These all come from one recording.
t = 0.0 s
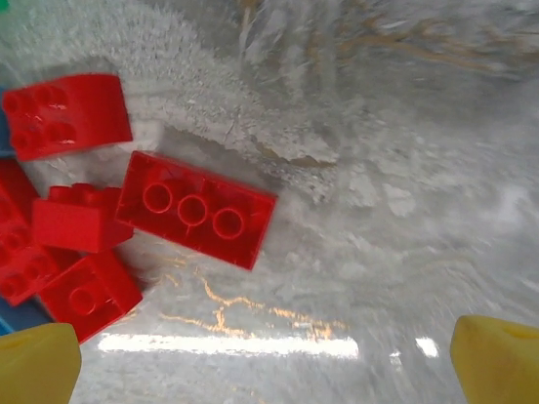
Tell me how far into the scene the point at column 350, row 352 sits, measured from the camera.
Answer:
Along the camera's viewing axis, the point at column 350, row 352 is 18.2 cm out.
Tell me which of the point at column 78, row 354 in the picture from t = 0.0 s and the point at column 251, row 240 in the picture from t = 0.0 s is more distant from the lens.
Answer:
For the point at column 78, row 354 in the picture from t = 0.0 s versus the point at column 251, row 240 in the picture from t = 0.0 s, the deeper object is the point at column 251, row 240 in the picture from t = 0.0 s.
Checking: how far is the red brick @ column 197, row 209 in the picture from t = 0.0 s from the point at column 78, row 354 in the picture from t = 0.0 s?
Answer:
The real-world distance between the red brick @ column 197, row 209 in the picture from t = 0.0 s and the point at column 78, row 354 in the picture from t = 0.0 s is approximately 8.0 cm.
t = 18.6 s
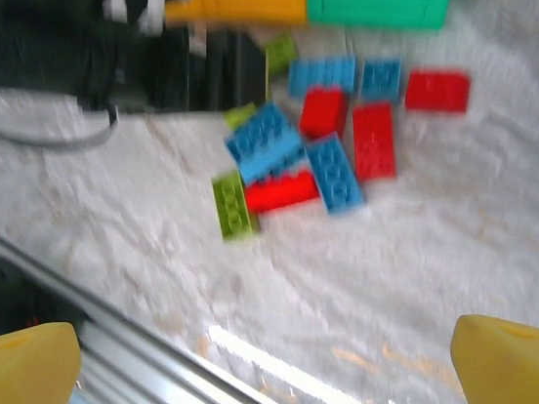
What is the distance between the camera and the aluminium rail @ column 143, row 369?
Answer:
The distance from the camera to the aluminium rail @ column 143, row 369 is 39.0 cm.
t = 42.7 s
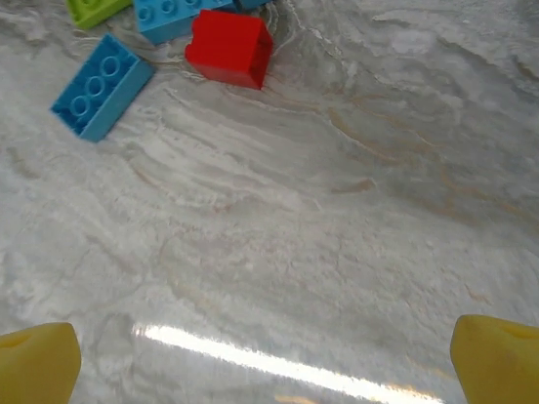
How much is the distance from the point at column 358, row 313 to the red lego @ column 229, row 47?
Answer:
Taking depth into account, the point at column 358, row 313 and the red lego @ column 229, row 47 are 16.9 cm apart.
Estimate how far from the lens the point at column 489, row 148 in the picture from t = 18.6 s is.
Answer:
The camera is separated from the point at column 489, row 148 in the picture from t = 18.6 s by 30.4 cm.
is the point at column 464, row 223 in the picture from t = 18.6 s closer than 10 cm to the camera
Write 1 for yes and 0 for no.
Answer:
0
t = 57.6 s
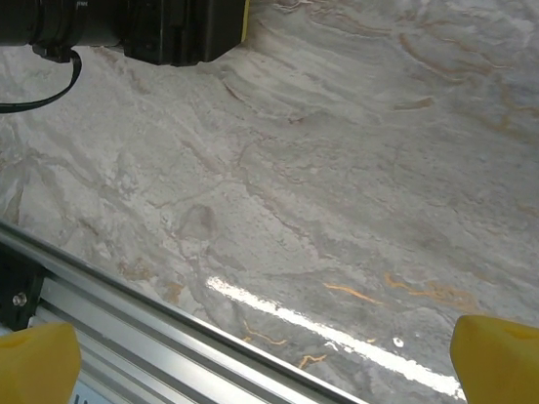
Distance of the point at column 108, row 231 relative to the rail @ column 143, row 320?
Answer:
The distance separating the rail @ column 143, row 320 and the point at column 108, row 231 is roughly 8.6 cm.
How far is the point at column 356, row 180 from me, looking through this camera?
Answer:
Relative to the camera, the point at column 356, row 180 sits at a depth of 26.1 cm.
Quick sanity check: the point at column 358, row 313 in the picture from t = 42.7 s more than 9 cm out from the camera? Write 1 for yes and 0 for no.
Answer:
1
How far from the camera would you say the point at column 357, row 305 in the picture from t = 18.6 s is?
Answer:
The distance between the lens and the point at column 357, row 305 in the picture from t = 18.6 s is 32.0 cm.
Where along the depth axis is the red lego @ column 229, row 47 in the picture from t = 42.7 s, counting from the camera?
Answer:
The red lego @ column 229, row 47 in the picture from t = 42.7 s sits 21.1 cm from the camera.
